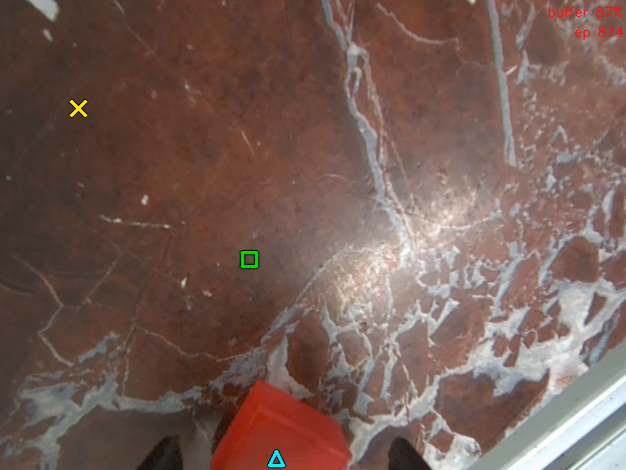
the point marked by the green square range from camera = 99 mm.
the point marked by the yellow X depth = 87 mm.
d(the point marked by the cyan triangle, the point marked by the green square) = 52 mm.
